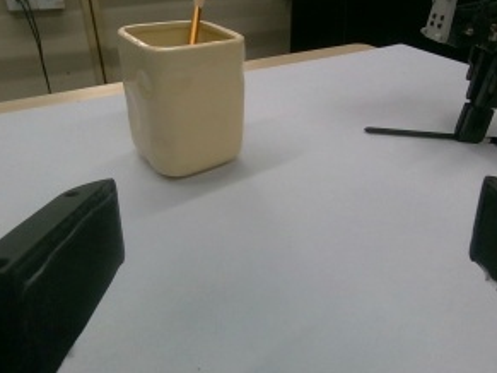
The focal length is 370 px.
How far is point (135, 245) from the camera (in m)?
0.246
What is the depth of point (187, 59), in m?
0.257
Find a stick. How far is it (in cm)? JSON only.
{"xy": [197, 16], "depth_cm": 32.2}
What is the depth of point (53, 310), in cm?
6.7
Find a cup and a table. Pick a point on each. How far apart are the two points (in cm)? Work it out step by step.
Cup: at (183, 94), depth: about 26.9 cm
Table: at (308, 245), depth: about 25.3 cm
Offset across the image: about 13.8 cm
Depth offset = 26.9 - 25.3 = 1.6 cm
Distance = sqrt(offset across the image^2 + depth offset^2) = sqrt(13.8^2 + 1.6^2) = 13.9 cm
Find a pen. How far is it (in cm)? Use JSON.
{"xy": [410, 134], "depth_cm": 39.8}
